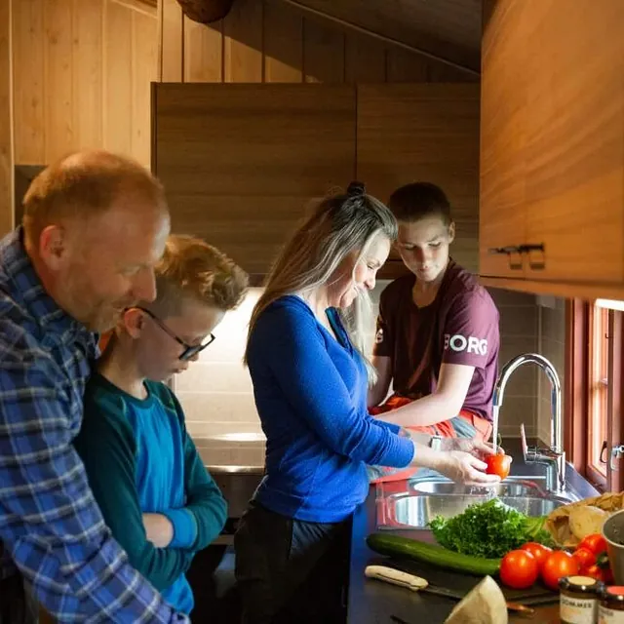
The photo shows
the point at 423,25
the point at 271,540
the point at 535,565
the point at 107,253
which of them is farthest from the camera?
the point at 423,25

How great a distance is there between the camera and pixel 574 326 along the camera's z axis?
3180mm

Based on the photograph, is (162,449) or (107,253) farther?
(162,449)

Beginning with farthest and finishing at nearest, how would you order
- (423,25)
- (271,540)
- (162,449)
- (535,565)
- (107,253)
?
(423,25) > (271,540) > (535,565) > (162,449) > (107,253)

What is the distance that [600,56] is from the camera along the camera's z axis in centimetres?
124

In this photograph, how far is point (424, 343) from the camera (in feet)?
9.65

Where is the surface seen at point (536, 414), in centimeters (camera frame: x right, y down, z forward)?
(87, 40, 387)

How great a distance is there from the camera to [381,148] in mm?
3416

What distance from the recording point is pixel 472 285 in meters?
2.82

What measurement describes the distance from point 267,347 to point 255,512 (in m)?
0.38

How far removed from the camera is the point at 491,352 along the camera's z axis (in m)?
2.87

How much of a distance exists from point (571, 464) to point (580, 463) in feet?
0.12

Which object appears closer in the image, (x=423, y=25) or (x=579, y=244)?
(x=579, y=244)

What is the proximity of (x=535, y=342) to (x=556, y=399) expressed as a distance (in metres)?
1.45

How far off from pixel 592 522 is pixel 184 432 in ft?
2.71

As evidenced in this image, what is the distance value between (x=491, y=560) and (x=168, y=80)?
2.33 metres

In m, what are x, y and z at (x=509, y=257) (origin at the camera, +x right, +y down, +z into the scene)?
(0.38, -0.10, 1.93)

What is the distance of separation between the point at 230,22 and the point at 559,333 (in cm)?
162

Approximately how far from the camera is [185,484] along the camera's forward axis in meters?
1.58

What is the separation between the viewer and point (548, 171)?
5.09ft

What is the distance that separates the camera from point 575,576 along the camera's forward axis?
1.43 m

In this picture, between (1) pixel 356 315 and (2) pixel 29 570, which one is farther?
(1) pixel 356 315

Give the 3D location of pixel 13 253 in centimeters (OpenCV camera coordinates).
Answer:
(-39, -8, 129)
